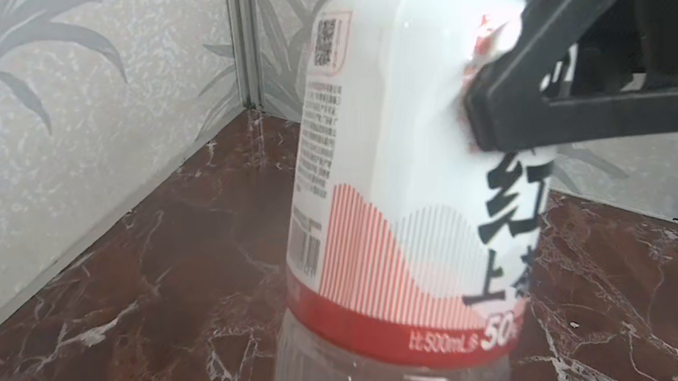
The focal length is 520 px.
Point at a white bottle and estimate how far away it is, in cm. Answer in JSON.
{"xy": [415, 215], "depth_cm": 12.8}
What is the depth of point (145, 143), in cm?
74.3
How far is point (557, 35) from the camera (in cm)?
11.5
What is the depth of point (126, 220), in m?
0.668
